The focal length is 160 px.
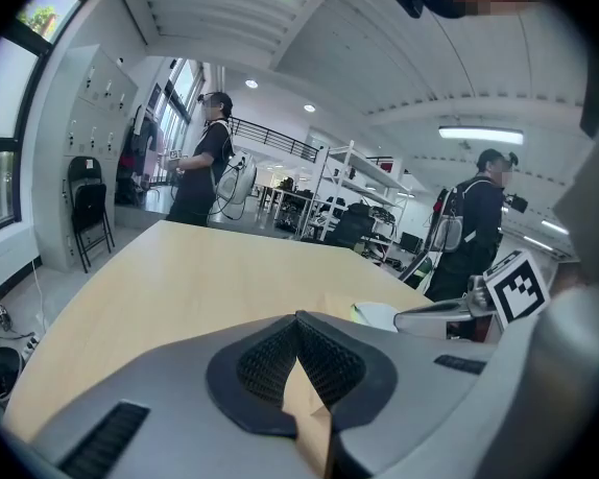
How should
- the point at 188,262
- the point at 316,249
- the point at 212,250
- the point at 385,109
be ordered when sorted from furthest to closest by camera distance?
1. the point at 385,109
2. the point at 316,249
3. the point at 212,250
4. the point at 188,262

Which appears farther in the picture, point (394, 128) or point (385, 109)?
point (394, 128)

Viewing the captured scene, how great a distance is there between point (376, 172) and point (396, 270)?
2290 millimetres

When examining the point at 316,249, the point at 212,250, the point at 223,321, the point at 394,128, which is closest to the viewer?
the point at 223,321

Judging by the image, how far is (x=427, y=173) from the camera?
348.2 centimetres

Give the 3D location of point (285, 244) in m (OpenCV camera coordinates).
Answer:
(-0.062, 0.023, 0.686)

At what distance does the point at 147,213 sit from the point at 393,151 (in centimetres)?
470.6

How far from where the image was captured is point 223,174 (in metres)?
1.008

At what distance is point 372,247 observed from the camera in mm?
3155

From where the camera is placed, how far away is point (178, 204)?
3.052 feet

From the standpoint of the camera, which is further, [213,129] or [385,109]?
[385,109]

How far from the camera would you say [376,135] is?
2.655 meters

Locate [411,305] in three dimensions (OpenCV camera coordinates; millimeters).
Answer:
(380, 222, 450)

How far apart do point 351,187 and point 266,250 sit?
95.24 inches

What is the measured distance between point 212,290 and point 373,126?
3544 millimetres

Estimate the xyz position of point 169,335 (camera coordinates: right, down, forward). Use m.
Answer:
(-0.176, 0.133, 0.157)

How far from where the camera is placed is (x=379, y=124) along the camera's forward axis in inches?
87.23

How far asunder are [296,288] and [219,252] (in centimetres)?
25.0

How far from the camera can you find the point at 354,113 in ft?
7.509

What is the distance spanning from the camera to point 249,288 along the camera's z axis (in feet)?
1.073

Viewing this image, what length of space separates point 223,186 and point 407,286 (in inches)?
49.30

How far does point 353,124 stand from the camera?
8.105 feet

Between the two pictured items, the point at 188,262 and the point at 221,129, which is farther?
the point at 221,129
